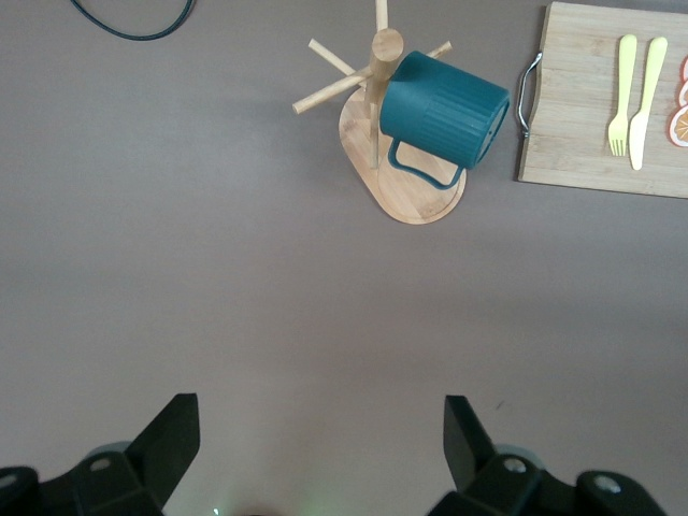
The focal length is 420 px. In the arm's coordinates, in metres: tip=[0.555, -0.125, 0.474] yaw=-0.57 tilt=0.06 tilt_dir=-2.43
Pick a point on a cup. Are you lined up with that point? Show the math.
Cup: pixel (443, 104)
Where the gripper would land: (345, 259)
Gap right in the image ≈ 0.088 m
Gap up in the image ≈ 0.162 m
Image right, in the arm's axes = (cos(yaw), sin(yaw)) = (cos(-0.57), sin(-0.57)) = (0.842, -0.540)
Image up, in the arm's axes = (-sin(yaw), cos(yaw)) = (0.540, 0.842)
Move = gap right * image right + gap up * image up = 0.088 * (0.842, -0.540) + 0.162 * (0.540, 0.842) = (0.162, 0.089) m
Target = tip + move = (0.555, -0.125) + (0.162, 0.089) = (0.717, -0.036) m
Distance to move = sqrt(0.162^2 + 0.089^2) = 0.185 m
Lined up (within 0.02 m)? 0.185 >= 0.02, so no
